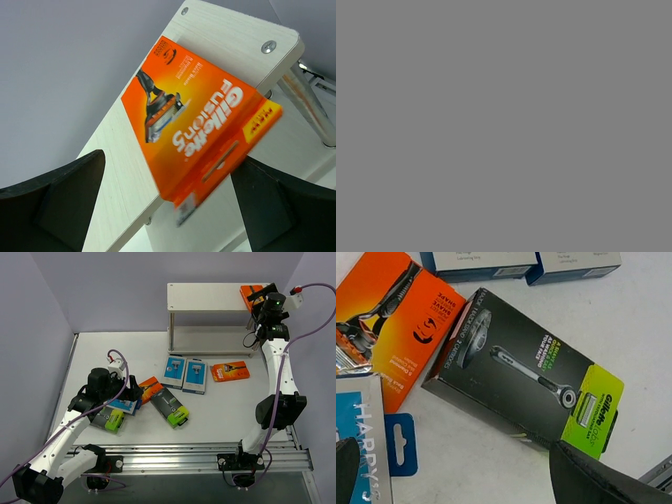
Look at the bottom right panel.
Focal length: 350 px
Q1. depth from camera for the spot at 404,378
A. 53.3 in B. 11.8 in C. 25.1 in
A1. B. 11.8 in

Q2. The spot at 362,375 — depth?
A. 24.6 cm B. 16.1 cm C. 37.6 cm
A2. A. 24.6 cm

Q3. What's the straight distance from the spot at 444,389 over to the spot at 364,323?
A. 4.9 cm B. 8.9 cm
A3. B. 8.9 cm

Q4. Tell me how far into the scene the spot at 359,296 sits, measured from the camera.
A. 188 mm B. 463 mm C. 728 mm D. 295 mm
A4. D. 295 mm

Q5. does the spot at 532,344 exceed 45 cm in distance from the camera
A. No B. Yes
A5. A. No

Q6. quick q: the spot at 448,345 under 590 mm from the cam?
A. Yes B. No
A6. A. Yes

